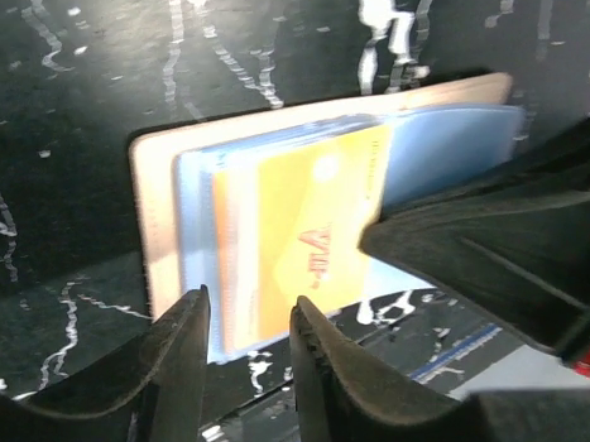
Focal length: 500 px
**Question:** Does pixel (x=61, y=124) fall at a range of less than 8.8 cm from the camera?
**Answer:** No

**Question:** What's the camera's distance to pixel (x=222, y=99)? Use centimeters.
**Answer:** 15.1 cm

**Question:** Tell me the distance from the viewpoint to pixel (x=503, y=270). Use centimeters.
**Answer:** 18.6 cm

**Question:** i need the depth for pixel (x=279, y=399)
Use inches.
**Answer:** 10.6 in

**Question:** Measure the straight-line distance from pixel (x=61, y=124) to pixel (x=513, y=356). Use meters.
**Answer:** 0.405 m

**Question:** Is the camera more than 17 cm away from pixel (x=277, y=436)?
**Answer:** Yes

